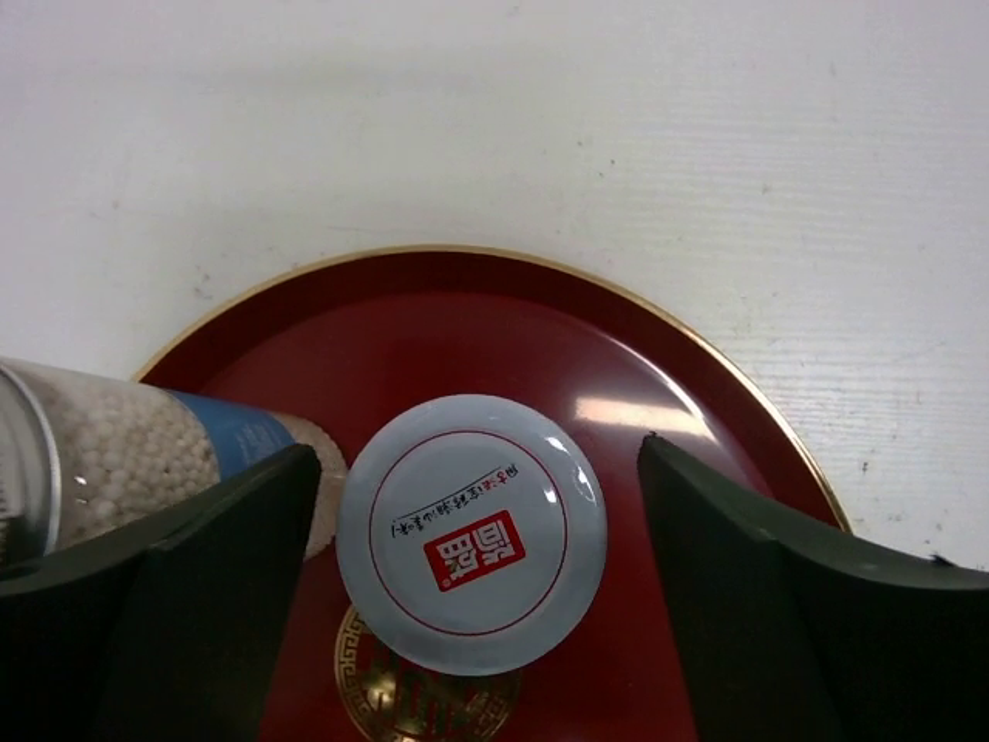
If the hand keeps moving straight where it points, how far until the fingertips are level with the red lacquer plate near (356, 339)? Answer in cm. 9 cm.
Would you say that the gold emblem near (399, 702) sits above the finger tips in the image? No.
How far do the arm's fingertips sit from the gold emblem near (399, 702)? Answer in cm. 13 cm.
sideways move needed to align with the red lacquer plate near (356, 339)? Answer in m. 0.05 m to the left.
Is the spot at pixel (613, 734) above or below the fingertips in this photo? Below.
